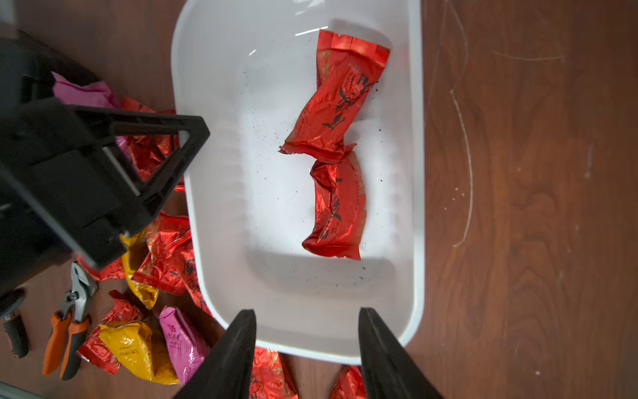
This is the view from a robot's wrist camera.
For the fingertips to be even with the red tea bag at (340, 190), the arm must advance 94 millimeters.
To face the shallow white plastic tub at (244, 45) head-on, the hand should translate 60 millimeters to the left and 112 millimeters up.
In the left-right direction, the red tea bag at (340, 190) is displaced from the claw by 22 millimeters to the right.
